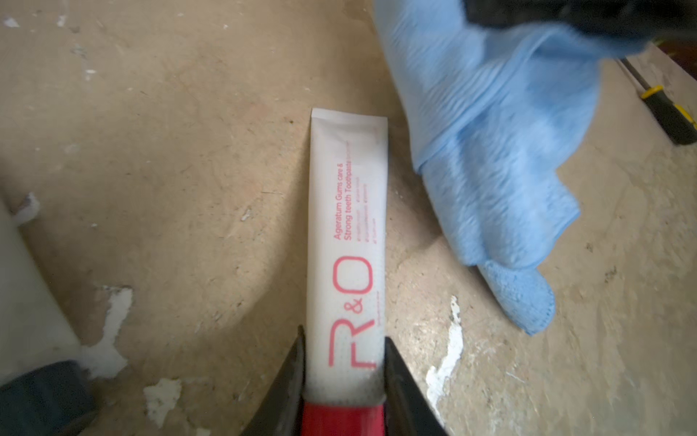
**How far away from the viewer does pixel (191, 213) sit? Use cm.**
Somewhere near 12.2cm.

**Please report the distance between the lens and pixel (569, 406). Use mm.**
Close to 136mm.

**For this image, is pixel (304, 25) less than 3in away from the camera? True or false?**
false

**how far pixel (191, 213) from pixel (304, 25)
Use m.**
roughly 0.146m

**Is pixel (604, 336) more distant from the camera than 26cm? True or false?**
false

